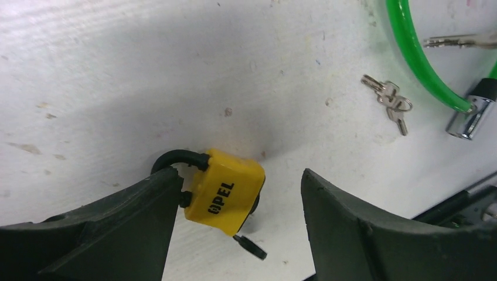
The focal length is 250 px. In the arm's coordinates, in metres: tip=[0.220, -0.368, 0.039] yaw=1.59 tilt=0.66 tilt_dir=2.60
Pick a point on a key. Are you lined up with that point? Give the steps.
Key: at (394, 111)
Going straight down, the gripper lands at: (237, 171)
Offset right in the image ≈ 0.148 m
Offset up in the image ≈ 0.021 m
Image right, in the arm's axes = (cos(yaw), sin(yaw)) = (cos(1.59), sin(1.59)) = (-0.019, 1.000)
Image up, in the arm's axes = (-sin(yaw), cos(yaw)) = (-1.000, -0.019)
Move = offset right × image right + offset up × image up = 0.148 × (-0.019, 1.000) + 0.021 × (-1.000, -0.019) = (-0.024, 0.148) m
Goal = tip + move = (0.220, -0.368) + (-0.024, 0.148) = (0.196, -0.220) m
Distance to move = √((-0.024)² + 0.148²) = 0.150 m
Lined up (within 0.02 m)? 0.150 ≥ 0.02, so no
